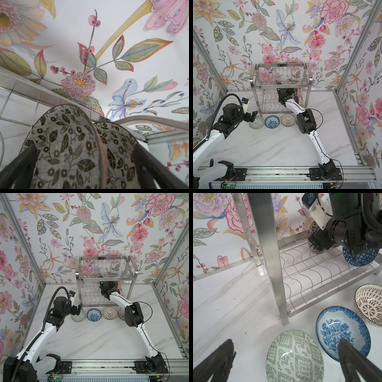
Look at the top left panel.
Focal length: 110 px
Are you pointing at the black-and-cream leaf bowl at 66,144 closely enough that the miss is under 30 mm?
No.
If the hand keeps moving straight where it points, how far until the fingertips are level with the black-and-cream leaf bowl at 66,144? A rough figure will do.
0.04 m.
